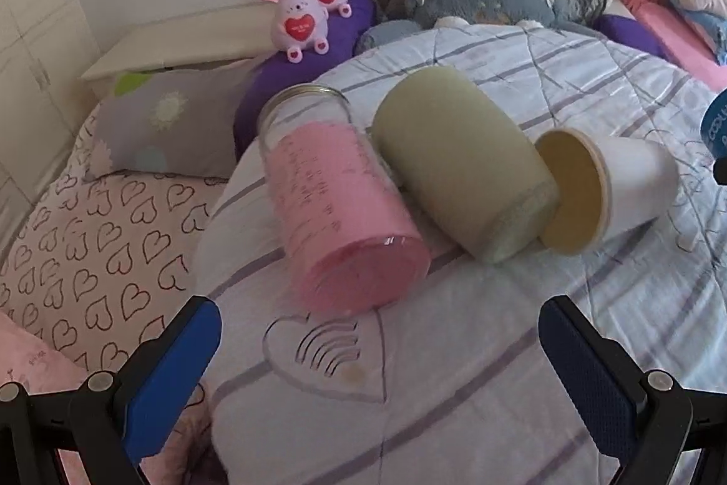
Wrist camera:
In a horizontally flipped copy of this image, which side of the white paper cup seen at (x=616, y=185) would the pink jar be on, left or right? right
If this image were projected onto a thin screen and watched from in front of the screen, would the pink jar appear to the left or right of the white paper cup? left
